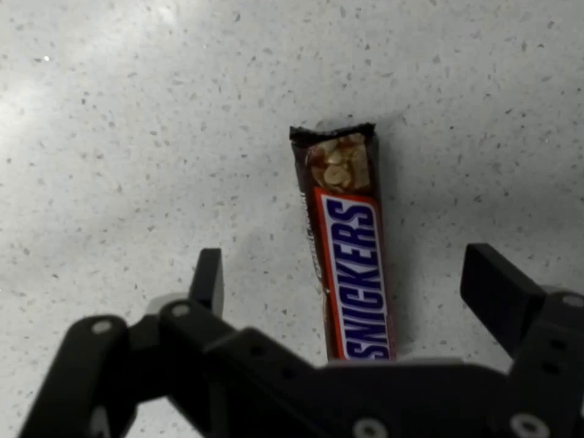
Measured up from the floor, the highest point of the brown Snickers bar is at 2.2 cm.
